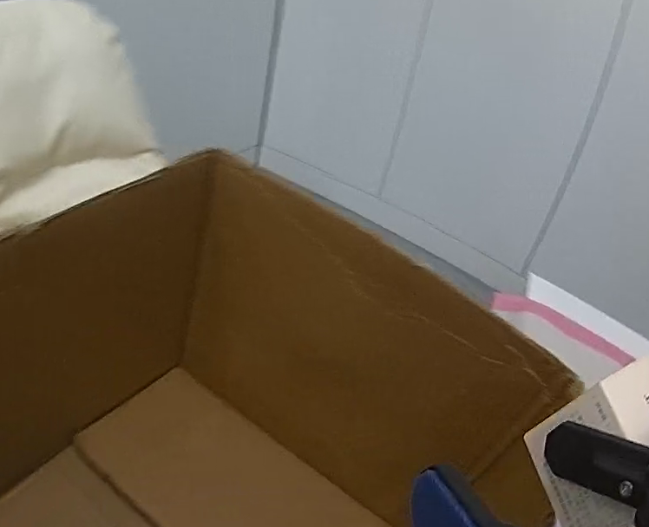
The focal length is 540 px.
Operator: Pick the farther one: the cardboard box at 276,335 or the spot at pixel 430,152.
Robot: the spot at pixel 430,152
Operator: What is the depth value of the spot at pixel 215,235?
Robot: roughly 14.8 inches
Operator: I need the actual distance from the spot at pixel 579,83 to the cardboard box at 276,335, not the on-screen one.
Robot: roughly 43.7 inches
